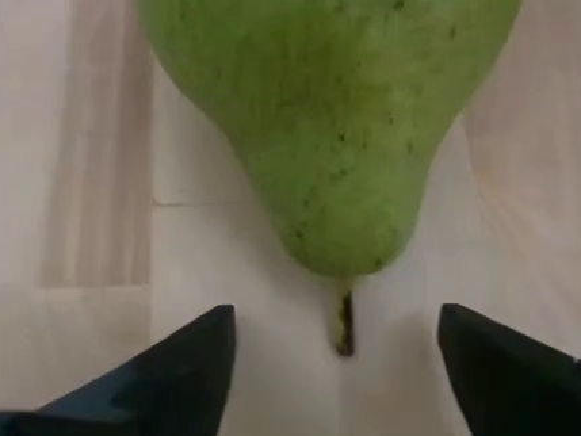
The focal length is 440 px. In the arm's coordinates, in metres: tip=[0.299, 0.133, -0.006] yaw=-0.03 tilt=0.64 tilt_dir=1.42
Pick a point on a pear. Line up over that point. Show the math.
Pear: pixel (332, 81)
Spot straight below the gripper: (332, 322)
Gap right in the picture ≈ -0.009 m
Gap up in the picture ≈ 0.034 m
Picture right, in the arm's axes = (cos(yaw), sin(yaw)) = (cos(-0.03), sin(-0.03)) = (1.000, -0.030)
Picture up, in the arm's axes = (-sin(yaw), cos(yaw)) = (0.030, 1.000)
Move = gap right × picture right + gap up × picture up = -0.009 × (1.000, -0.030) + 0.034 × (0.030, 1.000) = (-0.008, 0.034) m
New position = tip + move = (0.299, 0.133) + (-0.008, 0.034) = (0.291, 0.167) m
Length of the move = √((-0.008)² + 0.034²) = 0.035 m
Lined up before moving (within 0.02 m)? 0.035 ≥ 0.02, so no
